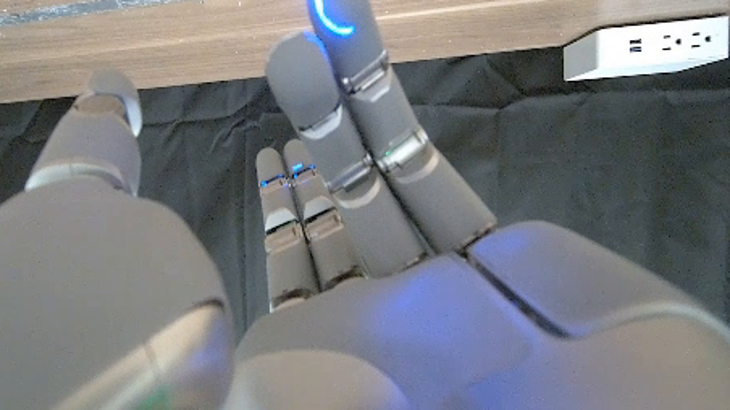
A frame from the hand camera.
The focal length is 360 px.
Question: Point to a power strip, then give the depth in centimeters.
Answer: (645, 47), 48.5 centimeters

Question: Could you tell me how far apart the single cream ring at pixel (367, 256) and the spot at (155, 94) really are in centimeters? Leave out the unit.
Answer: single cream ring not found

